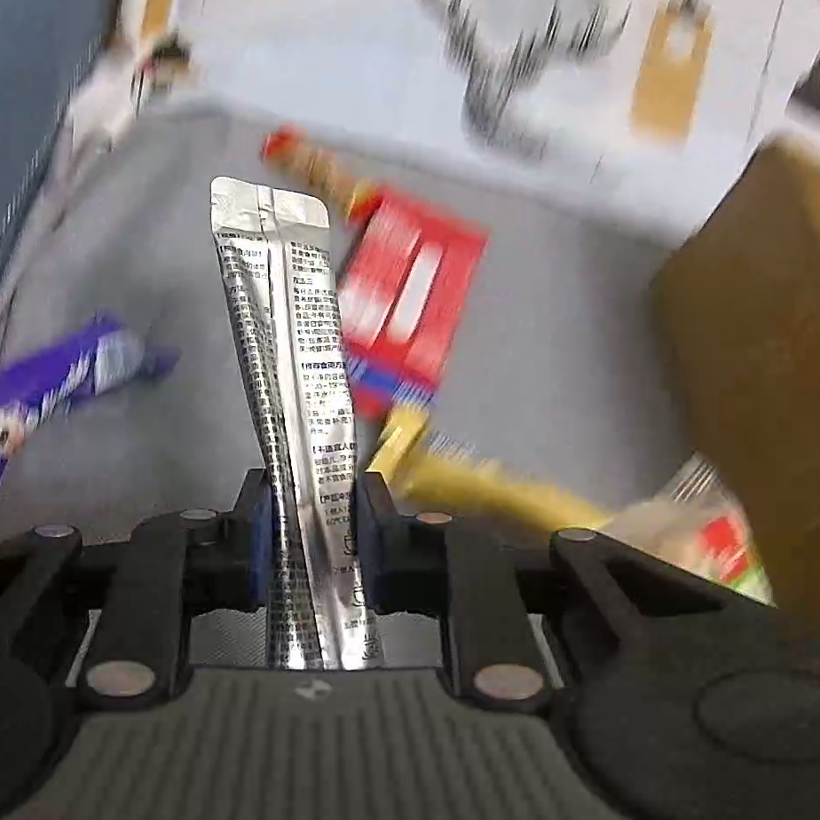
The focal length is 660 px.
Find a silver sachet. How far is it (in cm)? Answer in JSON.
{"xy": [279, 311], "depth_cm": 16.7}
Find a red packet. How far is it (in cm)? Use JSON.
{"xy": [408, 295], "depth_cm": 30.9}
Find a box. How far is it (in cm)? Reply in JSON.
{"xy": [808, 356], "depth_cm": 23.4}
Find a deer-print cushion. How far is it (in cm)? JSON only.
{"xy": [516, 3], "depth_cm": 44.4}
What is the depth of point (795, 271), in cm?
25.1
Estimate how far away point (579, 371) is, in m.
0.320
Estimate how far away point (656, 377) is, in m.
0.333
